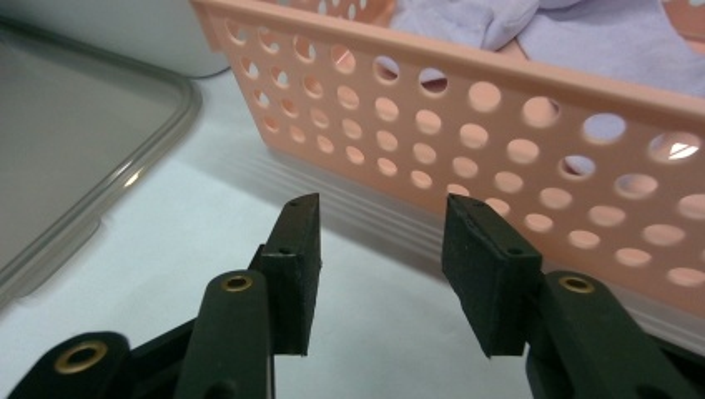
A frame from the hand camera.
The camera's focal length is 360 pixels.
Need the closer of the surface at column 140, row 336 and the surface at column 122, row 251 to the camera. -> the surface at column 140, row 336
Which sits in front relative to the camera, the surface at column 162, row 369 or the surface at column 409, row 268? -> the surface at column 162, row 369
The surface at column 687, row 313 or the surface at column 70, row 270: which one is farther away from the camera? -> the surface at column 70, row 270
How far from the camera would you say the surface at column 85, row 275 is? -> ~154 mm
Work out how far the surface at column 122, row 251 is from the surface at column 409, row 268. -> ~126 mm
